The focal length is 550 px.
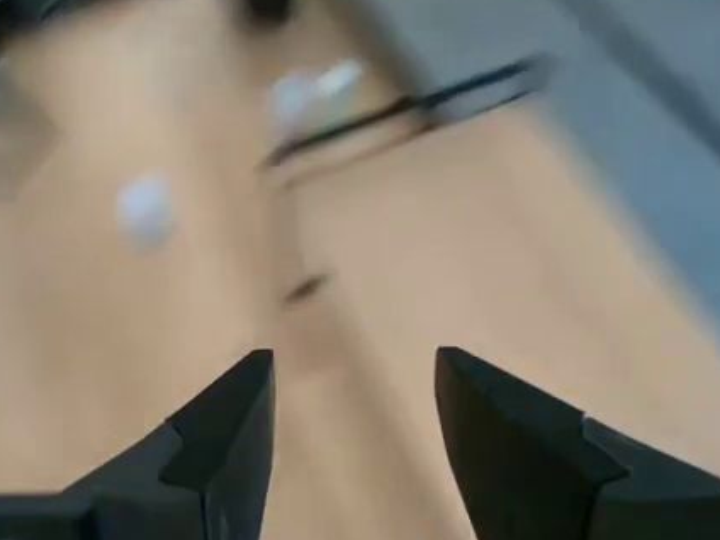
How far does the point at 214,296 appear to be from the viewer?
1.606 ft

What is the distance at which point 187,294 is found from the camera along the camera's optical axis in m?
0.49

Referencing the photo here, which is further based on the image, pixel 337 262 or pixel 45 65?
pixel 45 65

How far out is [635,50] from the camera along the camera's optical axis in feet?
6.25

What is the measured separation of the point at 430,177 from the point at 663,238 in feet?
4.65

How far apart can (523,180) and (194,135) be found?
34.7 centimetres

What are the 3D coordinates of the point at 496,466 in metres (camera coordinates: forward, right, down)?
(0.083, 0.020, 0.029)

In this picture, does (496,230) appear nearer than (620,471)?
No

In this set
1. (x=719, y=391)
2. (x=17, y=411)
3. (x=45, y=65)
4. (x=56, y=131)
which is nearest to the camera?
(x=719, y=391)

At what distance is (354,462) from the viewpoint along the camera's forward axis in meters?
0.44

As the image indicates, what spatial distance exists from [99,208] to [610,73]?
5.869 feet

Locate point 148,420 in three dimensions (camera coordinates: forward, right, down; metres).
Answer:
(0.436, -0.175, 0.124)

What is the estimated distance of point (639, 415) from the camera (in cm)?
32.2

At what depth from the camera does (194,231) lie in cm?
51.7

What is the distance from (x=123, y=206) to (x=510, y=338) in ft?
1.27

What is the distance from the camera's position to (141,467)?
58mm

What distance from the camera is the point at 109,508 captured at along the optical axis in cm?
3.5

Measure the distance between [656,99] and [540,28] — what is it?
439 mm

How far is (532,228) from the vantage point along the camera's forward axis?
37.2cm

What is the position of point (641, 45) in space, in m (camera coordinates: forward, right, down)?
(1.919, 0.924, -0.745)

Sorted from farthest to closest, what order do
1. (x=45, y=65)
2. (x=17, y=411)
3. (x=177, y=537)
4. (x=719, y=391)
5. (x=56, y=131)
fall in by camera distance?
(x=45, y=65) → (x=56, y=131) → (x=17, y=411) → (x=719, y=391) → (x=177, y=537)

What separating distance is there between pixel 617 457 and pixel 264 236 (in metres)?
0.47

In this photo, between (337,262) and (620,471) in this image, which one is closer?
(620,471)
